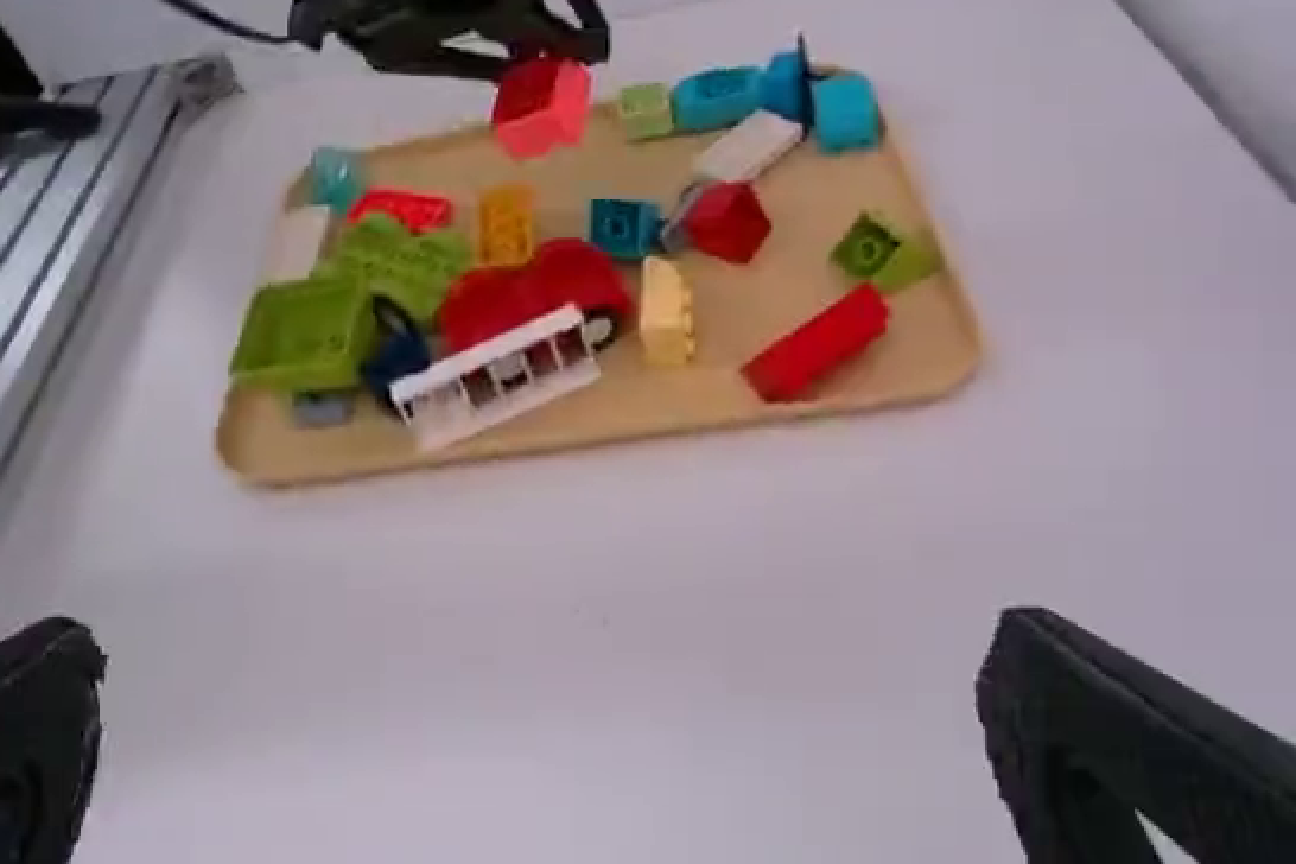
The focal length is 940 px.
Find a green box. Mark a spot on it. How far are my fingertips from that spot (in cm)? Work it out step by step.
Where the fingertips would meet: at (546, 665), depth ≈ 9.5 cm
Green box: at (307, 331), depth ≈ 50.6 cm
Ahead = object depth - fingertip depth = 50.6 - 9.5 = 41.1 cm
Right of the fingertips ≈ -12.7 cm
Down from the fingertips ≈ -3.1 cm
Straight-line distance = √(ahead² + right² + down²) = √(41.1² + (-12.7)² + (-3.1)²) = 43.1 cm
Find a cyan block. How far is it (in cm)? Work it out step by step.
Position in the image: (718, 98)
Opposite edges: (672, 103), (759, 96)
Size in pixels = √((759 - 672)² + (103 - 96)²) = 87 px
Physical size ≈ 5.3 cm
Distance = focal length × physical size / size in pixels = 940 × 5.3 / 87 = 57.3 cm
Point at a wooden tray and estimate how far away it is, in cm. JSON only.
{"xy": [812, 193], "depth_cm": 52.5}
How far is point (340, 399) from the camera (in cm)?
47.9
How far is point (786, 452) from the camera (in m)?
0.417
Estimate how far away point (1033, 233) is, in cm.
47.5
